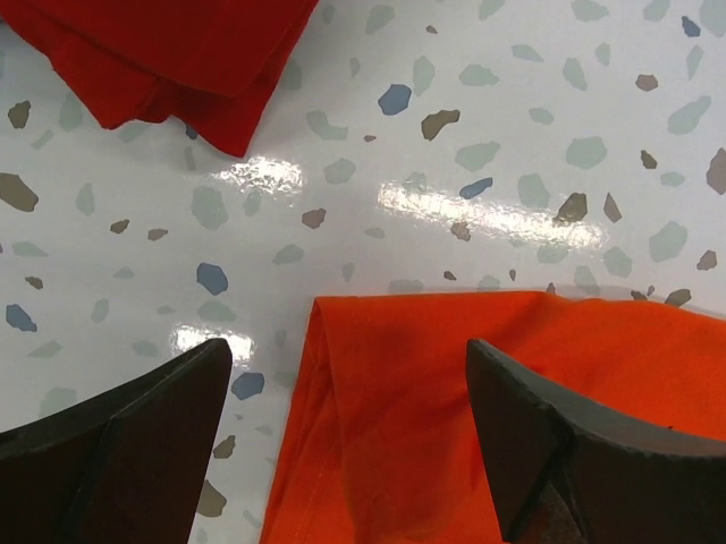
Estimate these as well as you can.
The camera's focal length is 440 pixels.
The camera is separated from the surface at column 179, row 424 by 10.7 centimeters.
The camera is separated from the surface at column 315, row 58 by 19.3 centimeters.
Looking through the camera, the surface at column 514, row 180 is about 20.1 centimeters away.
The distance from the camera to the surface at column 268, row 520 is 20.2 centimeters.
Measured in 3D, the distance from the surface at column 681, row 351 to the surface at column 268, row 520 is 20.6 centimeters.
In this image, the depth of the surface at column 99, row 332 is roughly 19.6 centimeters.
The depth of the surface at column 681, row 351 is 20.1 centimeters.
